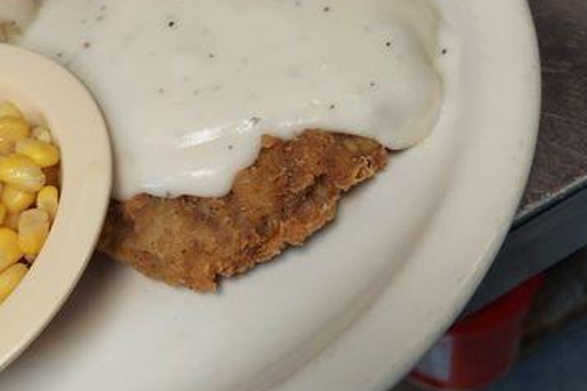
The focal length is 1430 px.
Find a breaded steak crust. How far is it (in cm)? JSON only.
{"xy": [240, 212], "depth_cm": 42.5}
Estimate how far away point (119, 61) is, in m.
0.45
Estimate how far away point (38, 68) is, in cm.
45.0
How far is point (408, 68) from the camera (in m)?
0.43
